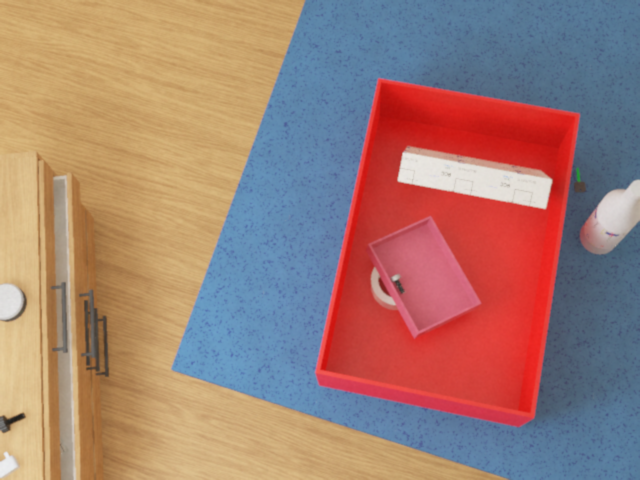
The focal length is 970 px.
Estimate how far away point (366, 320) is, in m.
1.967
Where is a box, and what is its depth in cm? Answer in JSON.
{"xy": [475, 177], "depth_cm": 182.7}
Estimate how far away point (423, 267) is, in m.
1.942
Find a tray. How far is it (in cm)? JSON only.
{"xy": [423, 276], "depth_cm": 193.5}
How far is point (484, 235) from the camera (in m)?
2.008
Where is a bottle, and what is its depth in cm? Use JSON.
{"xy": [612, 219], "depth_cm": 180.6}
